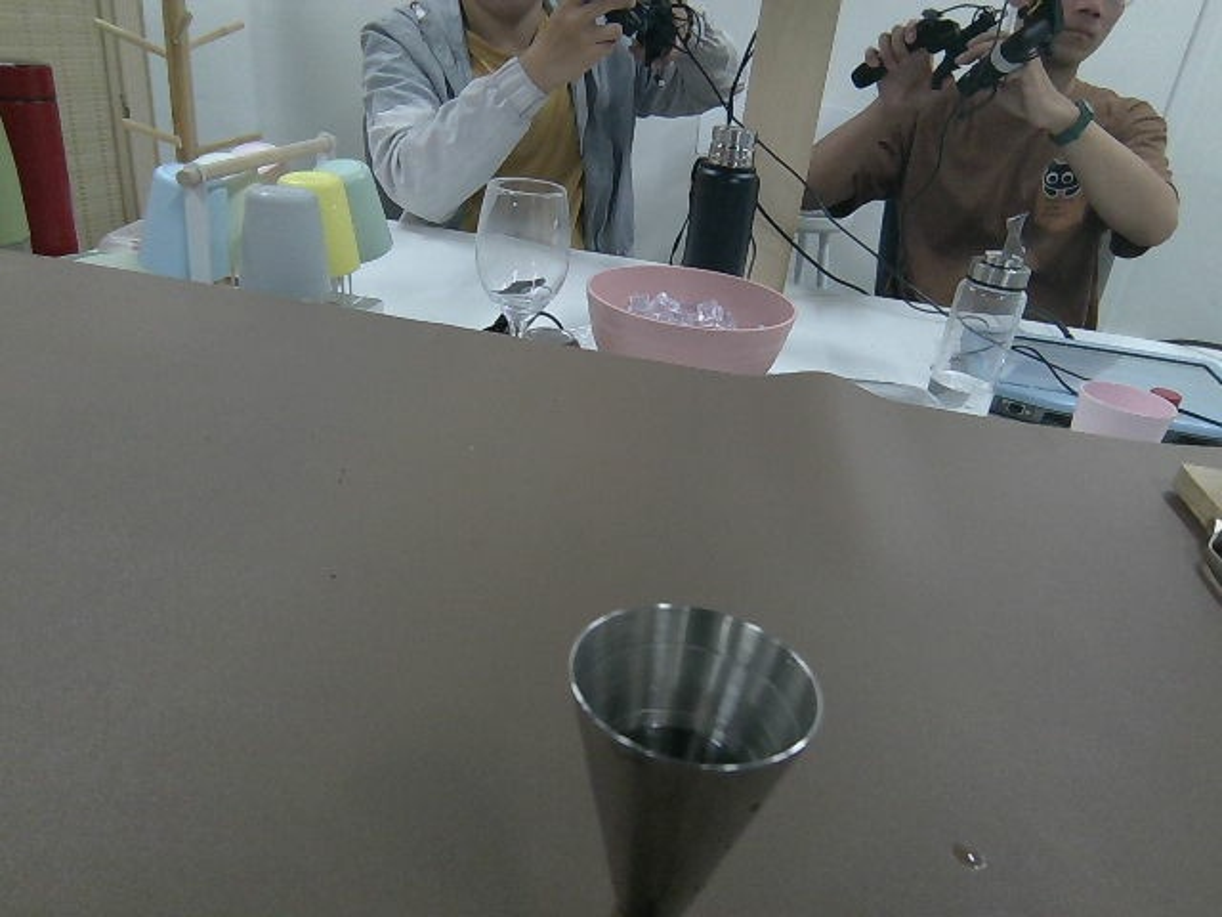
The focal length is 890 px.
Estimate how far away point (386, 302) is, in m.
1.003
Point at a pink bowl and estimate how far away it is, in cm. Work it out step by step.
Location: (745, 348)
Edge pixels: (589, 300), (786, 333)
Size in the image = √((786 - 589)² + (333 - 300)²) = 200 px
Physical size ≈ 17.5 cm
Depth = focal length · physical size / size in the image = 890 · 17.5 / 200 = 77.9 cm
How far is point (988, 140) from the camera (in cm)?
142.2
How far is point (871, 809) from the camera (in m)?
0.292
